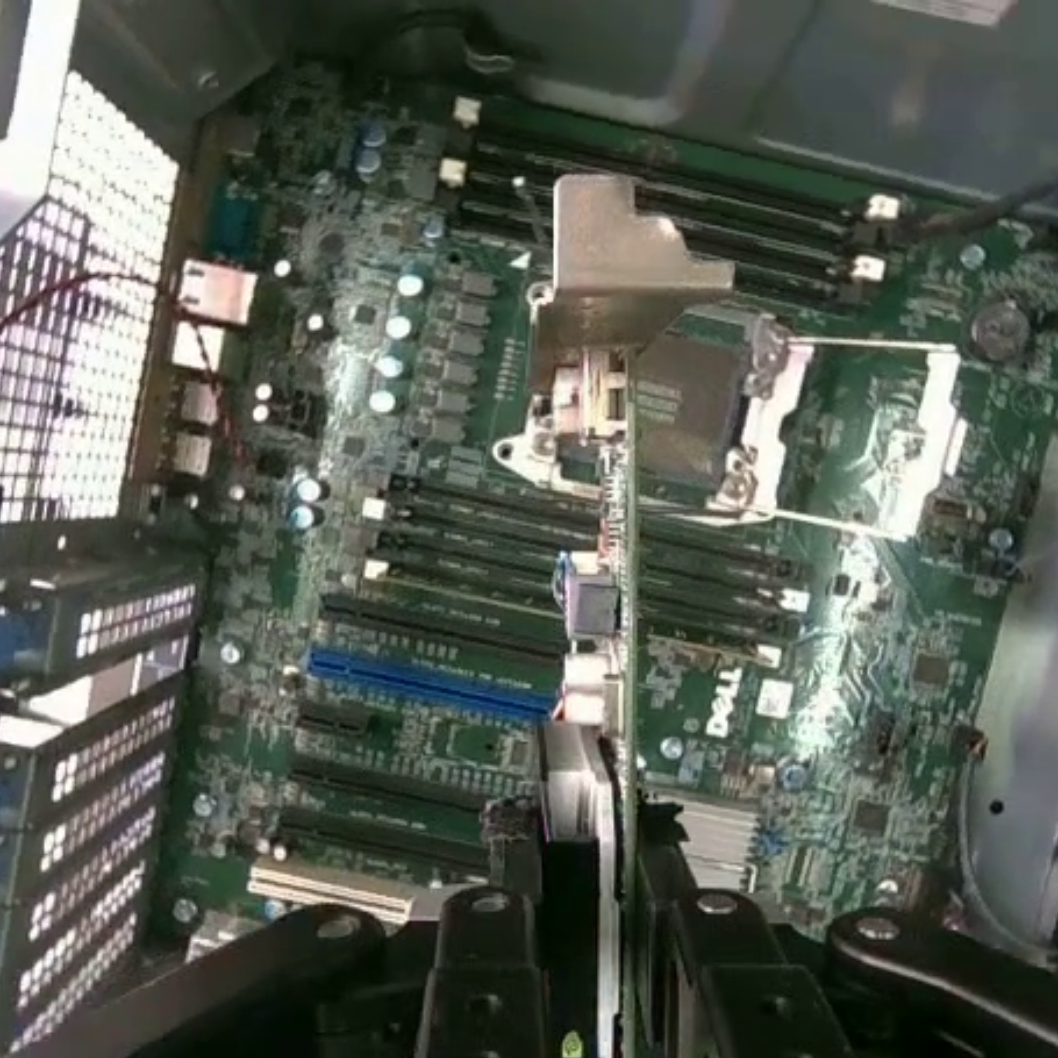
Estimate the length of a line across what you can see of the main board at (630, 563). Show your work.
Real size ≈ 29.8 cm
Endpoints: (172, 485), (997, 627)
Apparent size = √((997 - 172)² + (627 - 485)²) = 837 px
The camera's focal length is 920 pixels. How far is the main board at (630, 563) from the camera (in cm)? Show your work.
Distance from the camera = focal length · real size / apparent size = 920 · 29.8 / 837 = 32.8 cm
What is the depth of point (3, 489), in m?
0.205
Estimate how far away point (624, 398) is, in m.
0.147
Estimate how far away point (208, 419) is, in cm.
31.0
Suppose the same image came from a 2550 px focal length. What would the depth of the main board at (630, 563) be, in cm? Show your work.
Distance from the camera = focal length · real size / apparent size = 2550 · 29.8 / 837 = 90.8 cm
